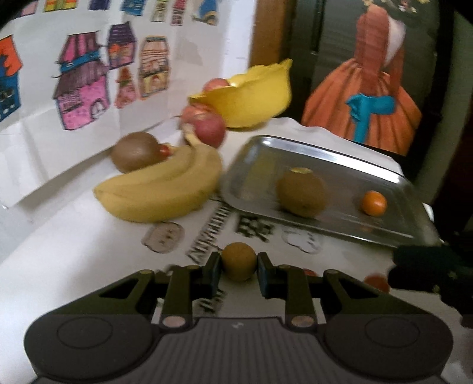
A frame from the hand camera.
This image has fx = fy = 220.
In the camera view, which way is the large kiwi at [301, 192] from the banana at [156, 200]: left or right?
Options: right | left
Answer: right
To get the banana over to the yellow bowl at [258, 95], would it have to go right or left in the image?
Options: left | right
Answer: right
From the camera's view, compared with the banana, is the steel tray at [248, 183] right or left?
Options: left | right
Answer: right
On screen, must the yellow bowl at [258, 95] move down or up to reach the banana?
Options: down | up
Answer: down
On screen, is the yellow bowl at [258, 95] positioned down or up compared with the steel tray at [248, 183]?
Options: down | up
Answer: up
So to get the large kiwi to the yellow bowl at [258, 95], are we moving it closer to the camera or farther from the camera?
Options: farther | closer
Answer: farther
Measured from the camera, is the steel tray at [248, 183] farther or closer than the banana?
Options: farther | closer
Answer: farther
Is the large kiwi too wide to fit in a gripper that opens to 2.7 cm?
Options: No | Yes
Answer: Yes
